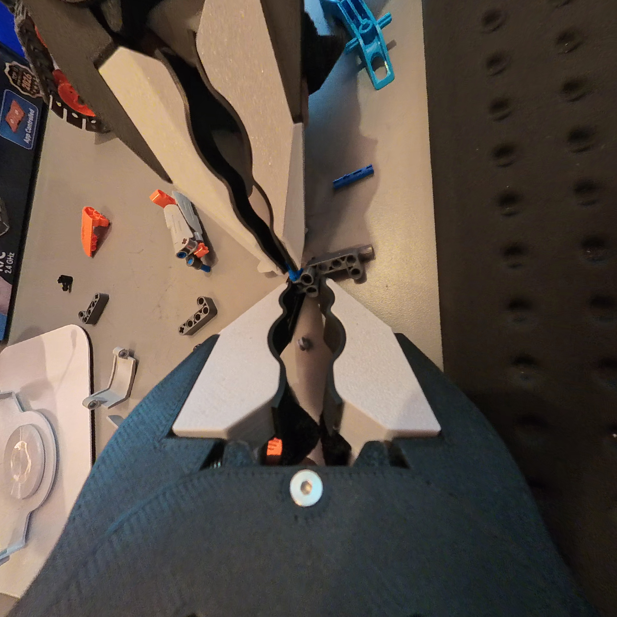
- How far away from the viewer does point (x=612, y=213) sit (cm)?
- Approx. 9.3cm.
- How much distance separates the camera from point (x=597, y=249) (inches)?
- Approx. 3.7in.
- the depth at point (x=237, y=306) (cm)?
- Approx. 17.7cm.
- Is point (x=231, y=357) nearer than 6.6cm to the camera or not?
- No.
